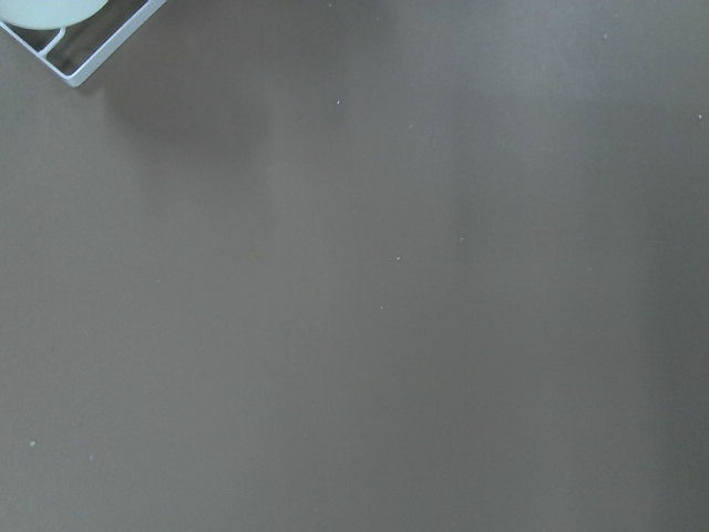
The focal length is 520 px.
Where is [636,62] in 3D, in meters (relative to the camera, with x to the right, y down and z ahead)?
(0.249, -0.183, 0.454)

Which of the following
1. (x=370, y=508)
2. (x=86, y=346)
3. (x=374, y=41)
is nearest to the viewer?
(x=86, y=346)

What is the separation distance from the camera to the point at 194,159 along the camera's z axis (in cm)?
37.3

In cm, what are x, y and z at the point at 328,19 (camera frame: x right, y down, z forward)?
(-2.1, -19.4, 40.1)

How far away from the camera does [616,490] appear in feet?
1.372

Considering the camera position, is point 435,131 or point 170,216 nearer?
point 170,216

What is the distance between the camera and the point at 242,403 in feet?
1.201

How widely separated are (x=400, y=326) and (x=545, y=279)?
0.421 feet

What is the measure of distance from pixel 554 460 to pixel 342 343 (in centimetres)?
19.6

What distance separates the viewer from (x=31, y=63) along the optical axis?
35.6 centimetres

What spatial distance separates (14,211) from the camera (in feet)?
1.138

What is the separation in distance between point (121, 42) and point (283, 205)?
0.533 feet

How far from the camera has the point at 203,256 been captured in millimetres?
369

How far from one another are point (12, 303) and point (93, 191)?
91 mm

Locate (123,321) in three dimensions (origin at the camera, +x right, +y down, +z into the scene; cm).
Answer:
(-15.9, 3.6, 35.5)

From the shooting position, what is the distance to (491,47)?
0.427 meters

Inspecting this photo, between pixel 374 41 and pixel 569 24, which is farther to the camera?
pixel 569 24

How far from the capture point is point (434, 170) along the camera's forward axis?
40.9 cm

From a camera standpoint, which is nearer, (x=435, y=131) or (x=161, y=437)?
(x=161, y=437)

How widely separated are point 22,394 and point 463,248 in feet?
1.078

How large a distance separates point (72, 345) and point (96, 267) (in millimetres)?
54

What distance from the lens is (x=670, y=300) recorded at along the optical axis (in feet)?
1.450

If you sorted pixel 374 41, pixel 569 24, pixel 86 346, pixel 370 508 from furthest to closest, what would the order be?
pixel 569 24 → pixel 374 41 → pixel 370 508 → pixel 86 346
